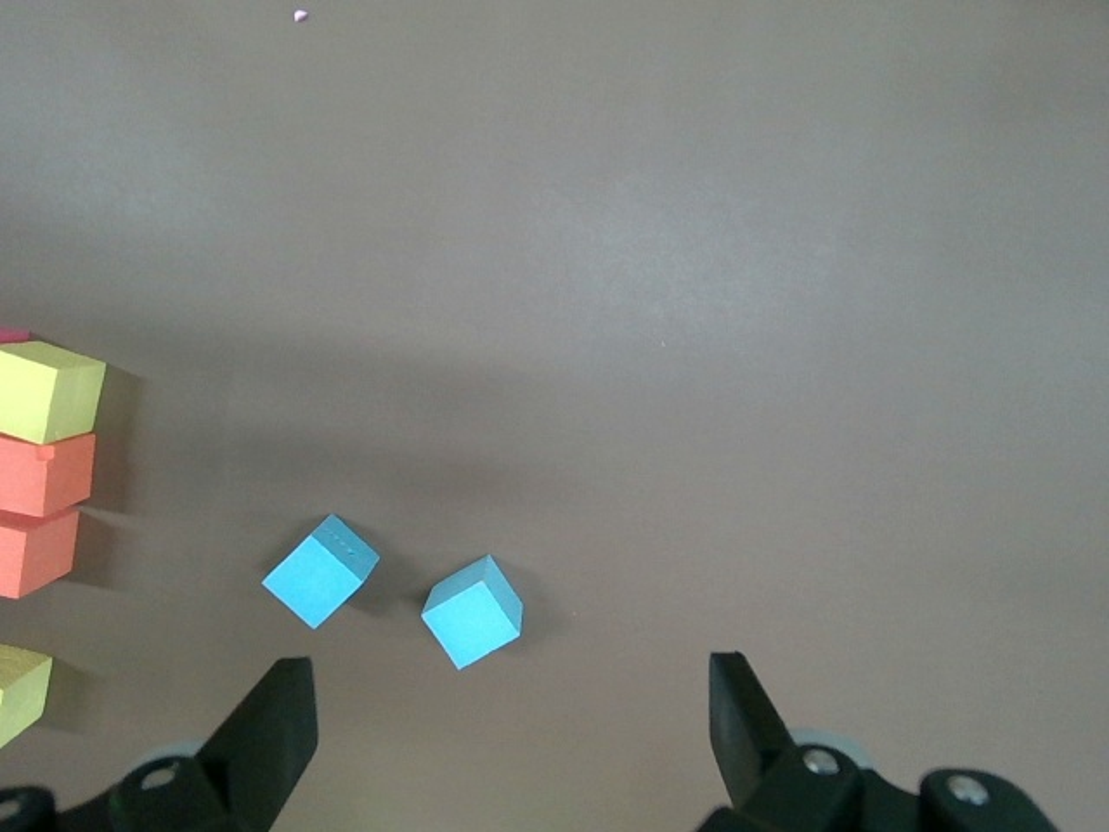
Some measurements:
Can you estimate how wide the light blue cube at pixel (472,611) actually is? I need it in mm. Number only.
76
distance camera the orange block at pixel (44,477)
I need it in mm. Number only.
527
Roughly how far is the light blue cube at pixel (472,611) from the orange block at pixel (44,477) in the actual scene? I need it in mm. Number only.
356
